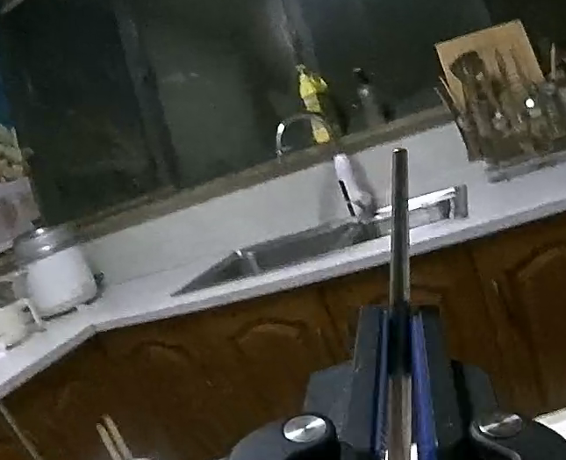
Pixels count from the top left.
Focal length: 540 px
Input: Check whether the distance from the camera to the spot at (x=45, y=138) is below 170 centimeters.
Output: No
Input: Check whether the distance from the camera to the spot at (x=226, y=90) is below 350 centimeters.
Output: Yes
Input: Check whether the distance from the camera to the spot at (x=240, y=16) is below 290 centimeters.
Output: Yes
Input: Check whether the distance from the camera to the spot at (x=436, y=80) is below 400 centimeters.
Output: Yes
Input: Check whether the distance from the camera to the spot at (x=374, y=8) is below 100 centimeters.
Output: No
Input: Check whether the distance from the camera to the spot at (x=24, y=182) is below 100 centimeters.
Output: No
